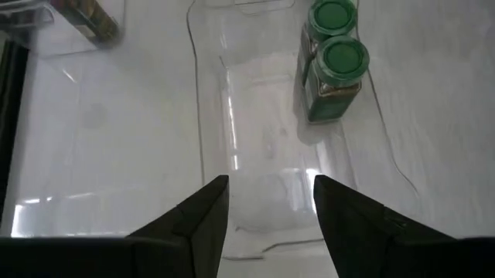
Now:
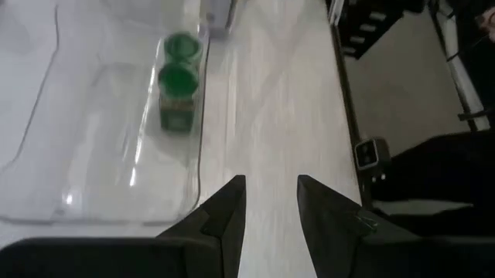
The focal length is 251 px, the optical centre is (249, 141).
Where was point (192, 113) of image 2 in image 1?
[352, 99]
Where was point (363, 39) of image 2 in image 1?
out of view
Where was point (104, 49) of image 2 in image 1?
[218, 49]
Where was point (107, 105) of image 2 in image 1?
[241, 108]
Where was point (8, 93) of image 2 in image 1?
[155, 121]
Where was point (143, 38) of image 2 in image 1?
[252, 24]
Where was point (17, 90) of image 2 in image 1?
[160, 115]
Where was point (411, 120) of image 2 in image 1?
out of view
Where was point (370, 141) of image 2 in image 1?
out of view
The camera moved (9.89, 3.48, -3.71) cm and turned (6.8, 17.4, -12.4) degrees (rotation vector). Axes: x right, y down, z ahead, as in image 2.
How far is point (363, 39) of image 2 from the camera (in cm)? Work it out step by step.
Match in image 1: out of view, so can't triangulate
Depth ≈ 73.7 cm
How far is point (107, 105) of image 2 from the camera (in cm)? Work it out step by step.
Match in image 1: (241, 108)
Lens distortion: small
Without the rotation = (241, 108) rotated by (-6.8, -17.4, 12.4) degrees = (167, 127)
Shift in x = 167 - 107 = 60 px
Pixels from centre = 167 - 249 = -82 px
Depth = (focal length × move right - pixels from centre × move ahead) / shift = (251 × 9.89 - (-82) × (-3.71)) / 60 = (2482.39 - 304.22) / 60 = 2178.17 / 60 = 36.3 cm
